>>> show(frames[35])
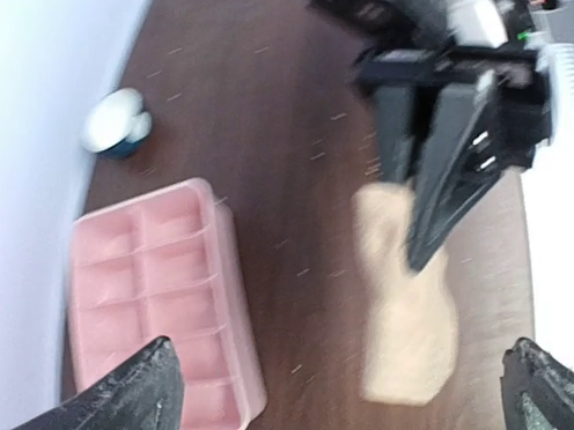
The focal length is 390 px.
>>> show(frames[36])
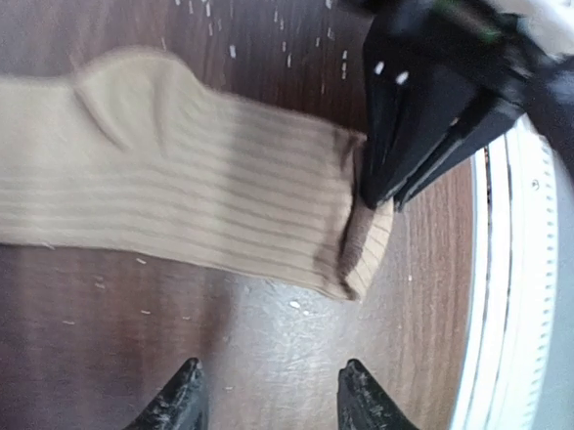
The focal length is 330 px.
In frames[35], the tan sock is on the right.
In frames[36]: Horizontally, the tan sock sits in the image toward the left.
